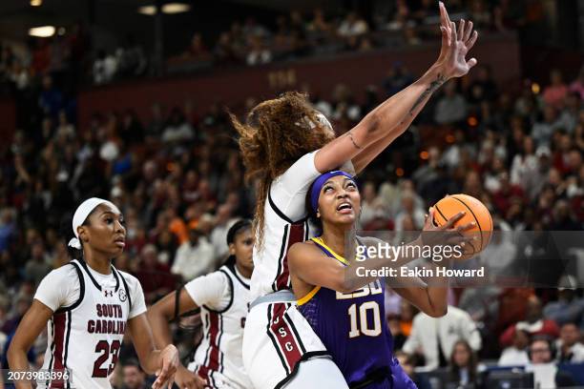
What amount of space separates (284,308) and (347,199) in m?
0.59

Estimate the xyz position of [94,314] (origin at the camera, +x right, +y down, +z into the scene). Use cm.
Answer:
(-112, 68, 609)

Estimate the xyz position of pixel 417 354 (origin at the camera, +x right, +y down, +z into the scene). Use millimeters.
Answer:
(1291, 1645, 11047)

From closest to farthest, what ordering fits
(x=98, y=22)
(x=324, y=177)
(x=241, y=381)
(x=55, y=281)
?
(x=324, y=177) → (x=55, y=281) → (x=241, y=381) → (x=98, y=22)

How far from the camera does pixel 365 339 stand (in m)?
4.92

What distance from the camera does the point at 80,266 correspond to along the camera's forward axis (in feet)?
20.3

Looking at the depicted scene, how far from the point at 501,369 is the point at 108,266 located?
16.3 feet

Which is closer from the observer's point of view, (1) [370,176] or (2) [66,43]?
(1) [370,176]

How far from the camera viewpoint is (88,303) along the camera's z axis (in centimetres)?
608

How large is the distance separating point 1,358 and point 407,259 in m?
6.47

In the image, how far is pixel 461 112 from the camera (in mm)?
16250

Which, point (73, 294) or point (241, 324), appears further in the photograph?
point (241, 324)

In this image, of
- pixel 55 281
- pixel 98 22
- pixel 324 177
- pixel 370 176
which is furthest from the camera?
pixel 98 22

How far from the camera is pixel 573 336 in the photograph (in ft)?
34.6

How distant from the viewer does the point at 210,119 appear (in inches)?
757

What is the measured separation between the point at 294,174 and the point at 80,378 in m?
1.92

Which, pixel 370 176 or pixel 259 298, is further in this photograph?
pixel 370 176

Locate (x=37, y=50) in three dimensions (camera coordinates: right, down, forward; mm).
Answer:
(-5631, -3201, 23766)

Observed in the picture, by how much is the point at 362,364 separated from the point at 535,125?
1050cm

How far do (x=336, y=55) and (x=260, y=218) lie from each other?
47.3ft

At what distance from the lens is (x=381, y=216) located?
13719 mm

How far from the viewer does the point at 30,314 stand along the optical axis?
5859mm

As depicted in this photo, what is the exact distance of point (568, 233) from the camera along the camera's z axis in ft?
19.0
